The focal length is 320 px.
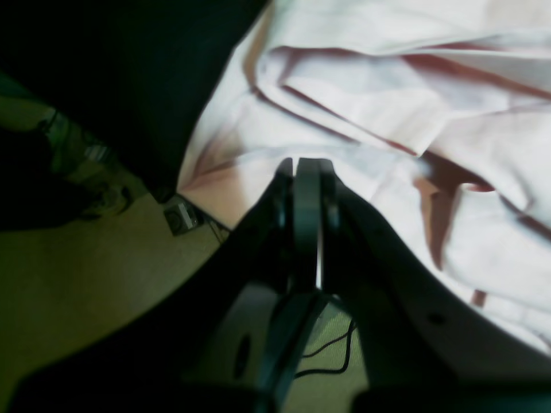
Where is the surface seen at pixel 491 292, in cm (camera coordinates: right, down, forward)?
(13.8, 5.5, 18.6)

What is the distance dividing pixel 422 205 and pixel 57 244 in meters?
1.296

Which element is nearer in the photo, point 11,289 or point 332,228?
point 332,228

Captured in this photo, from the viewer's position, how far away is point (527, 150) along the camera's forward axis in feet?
0.518

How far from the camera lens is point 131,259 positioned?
1.103m

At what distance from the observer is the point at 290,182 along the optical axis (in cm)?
10.4

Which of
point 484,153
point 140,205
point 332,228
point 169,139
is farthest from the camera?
point 140,205

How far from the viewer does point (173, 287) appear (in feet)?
3.505

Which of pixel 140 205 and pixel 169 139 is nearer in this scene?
pixel 169 139

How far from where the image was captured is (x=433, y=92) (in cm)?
17.0

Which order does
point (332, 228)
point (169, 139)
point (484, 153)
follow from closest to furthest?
point (332, 228)
point (484, 153)
point (169, 139)

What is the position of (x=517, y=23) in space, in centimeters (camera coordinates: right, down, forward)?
(14.8, -11.3, 17.5)

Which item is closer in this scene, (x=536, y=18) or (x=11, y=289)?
(x=536, y=18)

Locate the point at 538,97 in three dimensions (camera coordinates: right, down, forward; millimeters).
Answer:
(148, -62, 160)

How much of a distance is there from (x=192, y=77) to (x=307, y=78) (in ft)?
0.350

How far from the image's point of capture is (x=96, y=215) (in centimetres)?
112.5

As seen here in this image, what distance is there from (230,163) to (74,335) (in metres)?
1.263

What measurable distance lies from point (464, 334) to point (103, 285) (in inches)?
49.87

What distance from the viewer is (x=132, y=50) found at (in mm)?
251

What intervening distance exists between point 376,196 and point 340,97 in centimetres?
7.0

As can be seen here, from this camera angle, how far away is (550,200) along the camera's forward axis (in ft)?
0.500

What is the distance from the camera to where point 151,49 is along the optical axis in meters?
0.246

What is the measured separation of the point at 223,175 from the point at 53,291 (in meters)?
1.259
